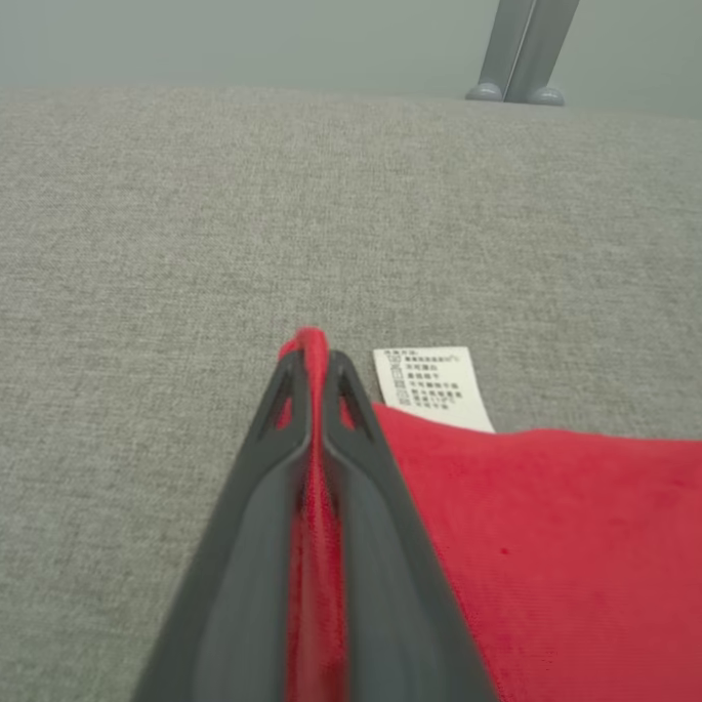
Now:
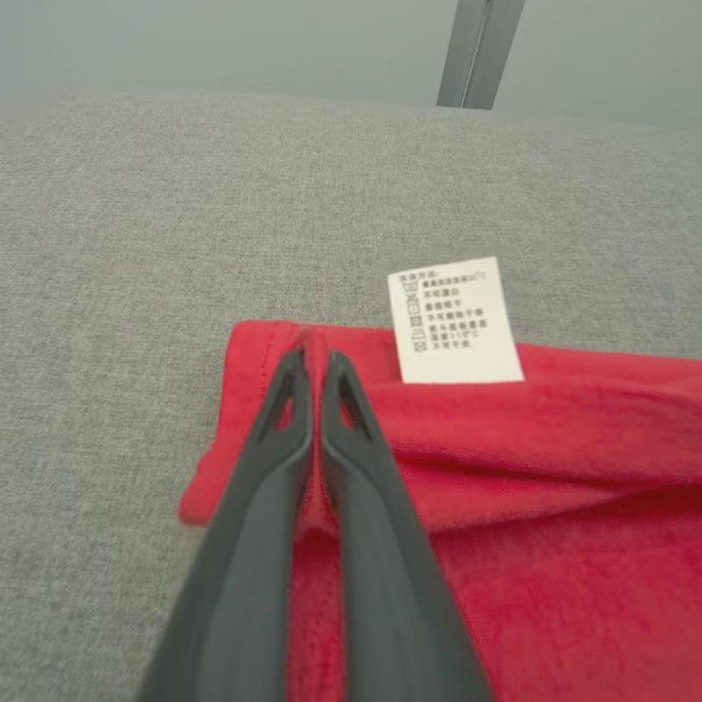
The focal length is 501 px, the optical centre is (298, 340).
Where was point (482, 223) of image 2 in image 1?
[600, 397]
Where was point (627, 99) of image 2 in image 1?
out of view
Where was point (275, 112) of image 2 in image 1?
[261, 136]
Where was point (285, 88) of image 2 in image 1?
[294, 52]
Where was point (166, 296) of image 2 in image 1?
[26, 599]
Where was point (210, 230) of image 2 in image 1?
[126, 417]
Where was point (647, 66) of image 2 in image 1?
out of view
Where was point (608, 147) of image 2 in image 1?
out of view
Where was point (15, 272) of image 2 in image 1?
out of view
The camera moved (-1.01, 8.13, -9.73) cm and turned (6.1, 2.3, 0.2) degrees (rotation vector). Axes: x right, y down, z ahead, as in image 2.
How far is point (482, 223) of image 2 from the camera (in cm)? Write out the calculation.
In image 1: (600, 397)
Lens distortion: small
Corrected for the turn = (600, 397) rotated by (-6.1, -2.3, -0.2) degrees = (578, 449)
Disparity in y = 449 − 223 = 226 px
Pixels from centre = 449 − 340 = 109 px
Depth = (focal length × move down − pixels from centre × move ahead) / disparity = (501 × 8.13 − 109 × (-9.73)) / 226 = (4073.13 − (-1060.57)) / 226 = 5133.7 / 226 = 22.7 cm
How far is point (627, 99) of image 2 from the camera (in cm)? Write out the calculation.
In image 1: out of view, so can't triangulate
Depth ≈ 61.9 cm
